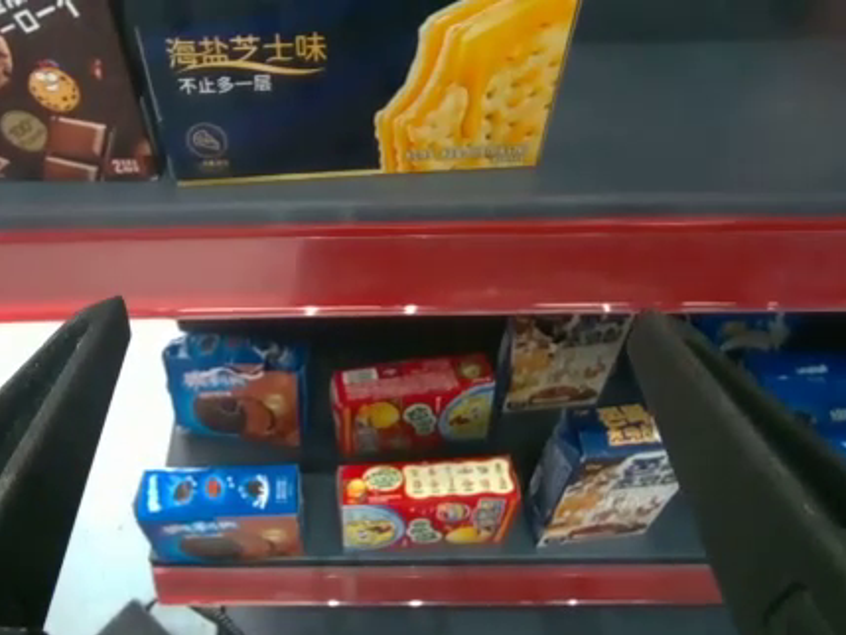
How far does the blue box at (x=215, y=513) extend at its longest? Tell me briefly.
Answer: I'd say 12.3 centimeters.
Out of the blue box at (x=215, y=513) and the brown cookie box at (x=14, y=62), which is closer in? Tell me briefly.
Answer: The brown cookie box is the nearer one.
